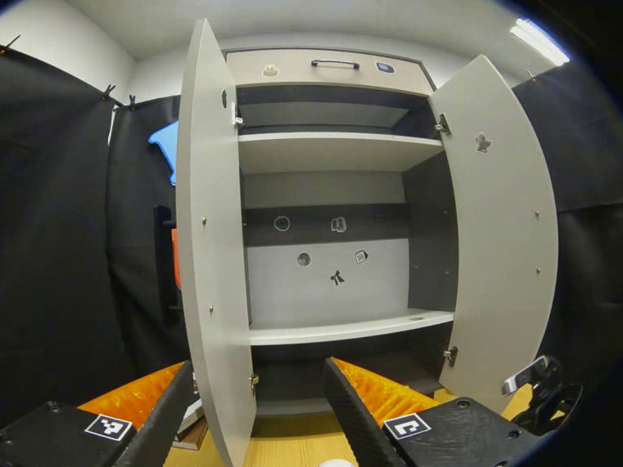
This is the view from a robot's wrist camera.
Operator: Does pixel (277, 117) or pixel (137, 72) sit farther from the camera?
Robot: Pixel (137, 72) sits farther back.
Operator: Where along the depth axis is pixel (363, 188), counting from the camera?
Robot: Pixel (363, 188) sits about 28.0 inches away.
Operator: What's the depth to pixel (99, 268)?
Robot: Approximately 26.4 inches.
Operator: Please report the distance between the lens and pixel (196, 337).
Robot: It's 7.2 inches away.
